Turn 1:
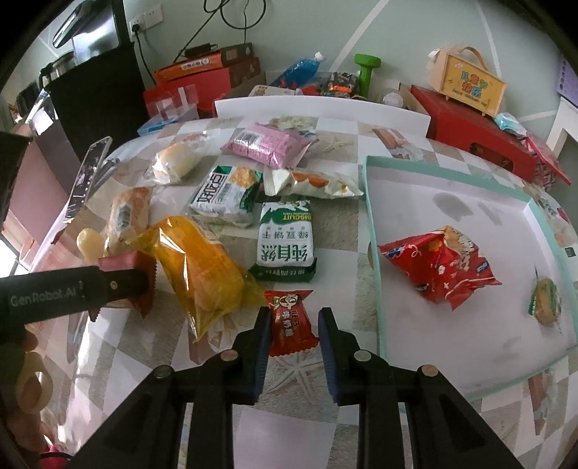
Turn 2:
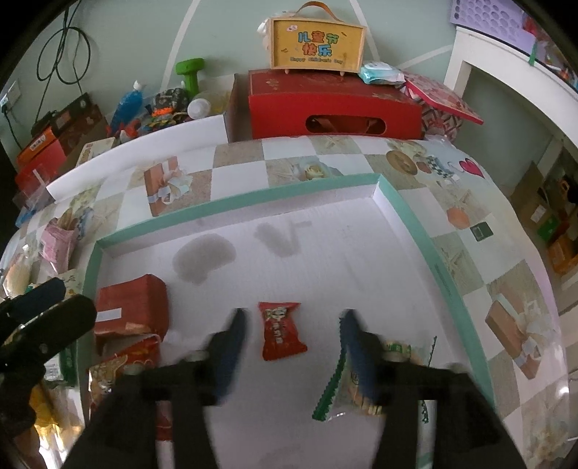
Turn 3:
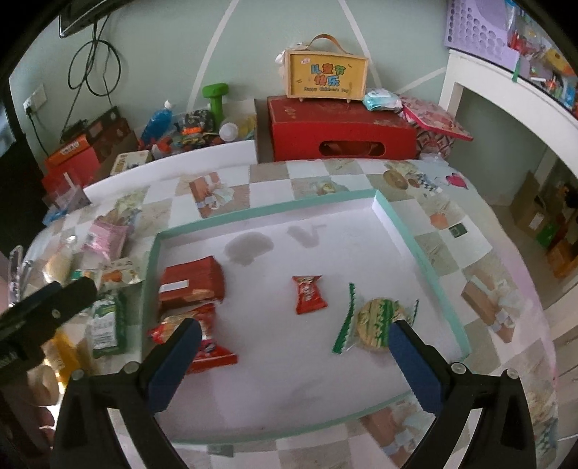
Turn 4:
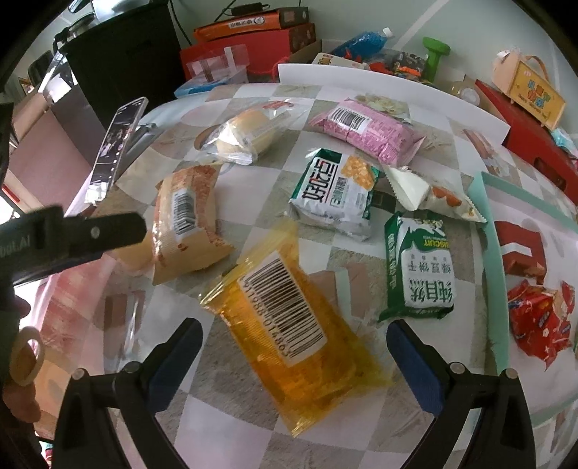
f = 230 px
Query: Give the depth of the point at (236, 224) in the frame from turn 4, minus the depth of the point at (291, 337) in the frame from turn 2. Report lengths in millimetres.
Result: 44 millimetres
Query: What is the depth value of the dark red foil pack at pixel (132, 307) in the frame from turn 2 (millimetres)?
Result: 127 millimetres
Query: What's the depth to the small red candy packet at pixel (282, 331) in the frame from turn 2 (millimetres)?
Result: 132 millimetres
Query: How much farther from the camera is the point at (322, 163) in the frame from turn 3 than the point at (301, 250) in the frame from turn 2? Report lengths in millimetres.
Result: 182 millimetres
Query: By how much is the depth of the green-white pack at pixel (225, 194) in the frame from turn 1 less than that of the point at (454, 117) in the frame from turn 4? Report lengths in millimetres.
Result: 50 millimetres
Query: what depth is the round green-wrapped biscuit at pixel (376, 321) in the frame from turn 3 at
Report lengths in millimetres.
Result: 173 millimetres
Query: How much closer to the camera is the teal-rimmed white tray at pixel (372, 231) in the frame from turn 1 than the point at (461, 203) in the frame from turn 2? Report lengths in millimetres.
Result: 51 millimetres
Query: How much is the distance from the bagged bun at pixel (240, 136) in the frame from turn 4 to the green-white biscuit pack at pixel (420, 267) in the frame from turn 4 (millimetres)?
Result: 170 millimetres
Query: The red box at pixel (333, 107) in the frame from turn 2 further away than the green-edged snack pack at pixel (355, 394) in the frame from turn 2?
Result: Yep
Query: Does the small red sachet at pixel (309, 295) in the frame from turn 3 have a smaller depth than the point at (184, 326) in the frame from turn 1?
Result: Nope
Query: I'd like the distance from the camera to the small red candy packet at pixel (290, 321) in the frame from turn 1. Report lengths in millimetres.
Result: 110 millimetres
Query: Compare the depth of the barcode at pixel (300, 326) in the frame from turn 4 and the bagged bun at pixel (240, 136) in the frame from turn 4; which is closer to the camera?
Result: The barcode
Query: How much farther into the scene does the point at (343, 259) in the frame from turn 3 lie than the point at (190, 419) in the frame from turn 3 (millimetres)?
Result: 108 millimetres
